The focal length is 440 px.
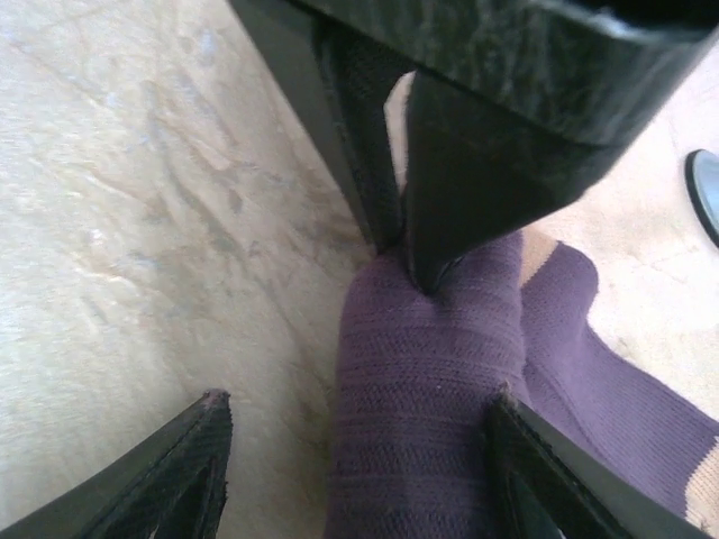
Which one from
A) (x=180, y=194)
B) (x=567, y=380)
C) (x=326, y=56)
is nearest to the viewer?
(x=326, y=56)

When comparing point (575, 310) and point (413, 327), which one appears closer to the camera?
point (413, 327)

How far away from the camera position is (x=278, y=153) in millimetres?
127

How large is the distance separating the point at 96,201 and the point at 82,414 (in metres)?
0.046

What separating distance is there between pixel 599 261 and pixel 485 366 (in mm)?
131

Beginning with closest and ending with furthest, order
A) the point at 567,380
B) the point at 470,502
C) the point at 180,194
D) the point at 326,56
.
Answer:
the point at 326,56 < the point at 470,502 < the point at 180,194 < the point at 567,380

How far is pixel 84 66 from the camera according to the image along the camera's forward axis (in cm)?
10.6

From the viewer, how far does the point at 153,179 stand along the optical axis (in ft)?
0.352

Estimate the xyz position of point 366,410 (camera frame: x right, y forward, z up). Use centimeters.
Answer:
(0.2, 9.0, -2.9)

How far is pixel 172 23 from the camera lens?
12.1 centimetres

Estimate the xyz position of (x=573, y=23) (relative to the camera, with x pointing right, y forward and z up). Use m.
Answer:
(0.014, 0.029, 0.016)

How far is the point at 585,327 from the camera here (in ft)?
0.548

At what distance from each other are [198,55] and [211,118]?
2.0 centimetres

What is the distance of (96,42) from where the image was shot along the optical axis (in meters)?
0.109

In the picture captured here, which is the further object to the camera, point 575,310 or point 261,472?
point 575,310

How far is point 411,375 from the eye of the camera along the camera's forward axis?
0.092m

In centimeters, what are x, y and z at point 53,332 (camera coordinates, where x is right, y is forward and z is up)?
(-6.1, 8.8, -1.3)

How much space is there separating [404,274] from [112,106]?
8.2cm

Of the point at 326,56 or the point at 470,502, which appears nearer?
the point at 326,56

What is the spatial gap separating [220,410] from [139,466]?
0.024 meters

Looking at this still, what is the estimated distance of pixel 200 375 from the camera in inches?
3.95

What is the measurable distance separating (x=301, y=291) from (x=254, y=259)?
0.049 ft

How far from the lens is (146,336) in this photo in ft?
0.318
